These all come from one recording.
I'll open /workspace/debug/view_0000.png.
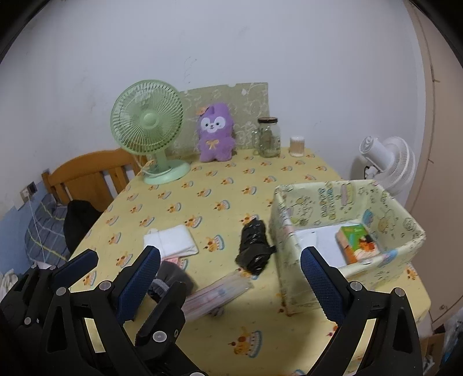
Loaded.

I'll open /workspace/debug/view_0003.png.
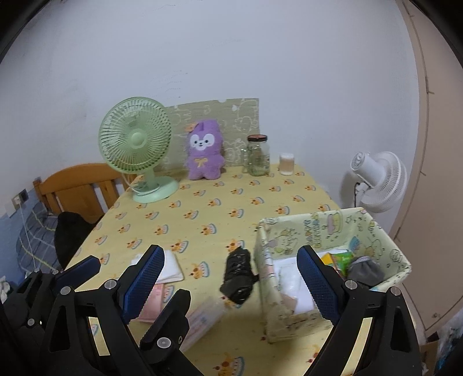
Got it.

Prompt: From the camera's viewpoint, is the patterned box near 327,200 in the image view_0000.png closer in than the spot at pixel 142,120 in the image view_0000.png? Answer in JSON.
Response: {"estimate": true}

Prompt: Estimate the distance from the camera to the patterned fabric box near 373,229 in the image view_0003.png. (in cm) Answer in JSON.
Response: {"estimate_cm": 21.4}

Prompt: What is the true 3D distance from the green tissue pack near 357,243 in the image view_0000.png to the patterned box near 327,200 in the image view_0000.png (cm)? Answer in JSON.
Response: {"estimate_cm": 8.7}

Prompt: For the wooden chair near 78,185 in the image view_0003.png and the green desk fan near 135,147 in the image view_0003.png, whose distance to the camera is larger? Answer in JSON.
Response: {"estimate": "wooden chair"}

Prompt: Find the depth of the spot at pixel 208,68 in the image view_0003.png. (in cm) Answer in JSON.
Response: {"estimate_cm": 53.8}

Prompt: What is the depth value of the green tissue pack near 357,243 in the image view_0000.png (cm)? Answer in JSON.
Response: {"estimate_cm": 21.1}

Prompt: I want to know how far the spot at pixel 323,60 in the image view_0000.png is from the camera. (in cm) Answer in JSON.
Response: {"estimate_cm": 49.6}

